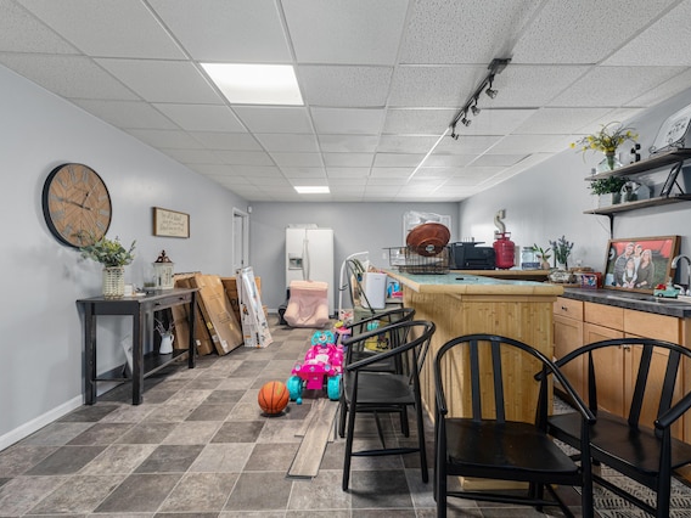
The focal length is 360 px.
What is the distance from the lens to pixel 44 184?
2658 millimetres

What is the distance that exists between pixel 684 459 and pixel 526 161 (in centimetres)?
379

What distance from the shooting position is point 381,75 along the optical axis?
2399mm

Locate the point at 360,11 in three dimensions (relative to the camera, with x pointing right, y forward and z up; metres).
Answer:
(0.08, 1.79, 1.23)

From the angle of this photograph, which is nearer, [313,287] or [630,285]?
[630,285]

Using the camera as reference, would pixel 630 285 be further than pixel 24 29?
Yes

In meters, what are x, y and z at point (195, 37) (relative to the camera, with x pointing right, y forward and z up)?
(-0.84, 2.04, 1.24)

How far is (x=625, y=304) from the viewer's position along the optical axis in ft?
7.41

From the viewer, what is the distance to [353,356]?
2544mm

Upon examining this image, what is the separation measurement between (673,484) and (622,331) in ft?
2.81

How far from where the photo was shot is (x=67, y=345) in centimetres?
286

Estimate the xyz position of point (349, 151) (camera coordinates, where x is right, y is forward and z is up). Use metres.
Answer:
(0.05, 4.06, 1.21)

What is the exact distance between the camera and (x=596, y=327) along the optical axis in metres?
2.54

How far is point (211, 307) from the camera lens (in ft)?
14.9

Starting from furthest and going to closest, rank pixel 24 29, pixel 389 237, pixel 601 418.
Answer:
pixel 389 237 > pixel 24 29 > pixel 601 418

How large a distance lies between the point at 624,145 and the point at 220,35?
337 cm

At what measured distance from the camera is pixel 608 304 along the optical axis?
2420 mm

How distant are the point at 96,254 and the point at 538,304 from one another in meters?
3.21

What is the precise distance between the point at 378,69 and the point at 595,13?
3.88 ft

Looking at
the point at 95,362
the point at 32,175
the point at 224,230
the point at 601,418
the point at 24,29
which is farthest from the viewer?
the point at 224,230

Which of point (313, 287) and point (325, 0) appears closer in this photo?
point (325, 0)

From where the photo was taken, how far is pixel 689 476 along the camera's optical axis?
6.19ft

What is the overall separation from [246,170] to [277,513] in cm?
423
